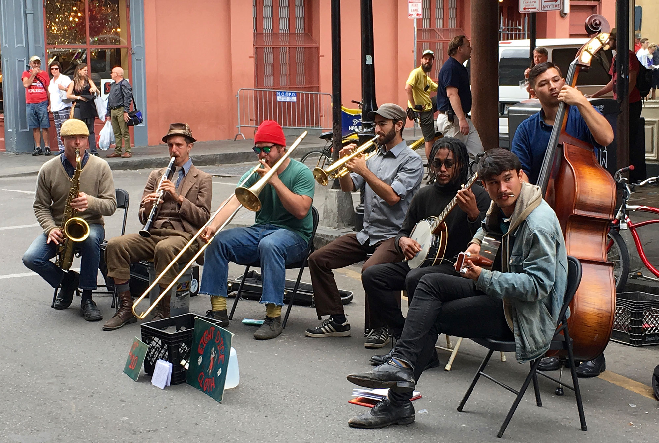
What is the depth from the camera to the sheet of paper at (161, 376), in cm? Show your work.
Edges: (167, 361), (160, 388)
Actual span across the line of sight ≈ 16.2 cm
Span in pixels = sqrt((167 - 160)^2 + (388 - 361)^2) = 28 px
Focal length ≈ 850 px
Distance = focal length * actual span / span in pixels = 850 * 16.2 / 28 = 491.8 cm
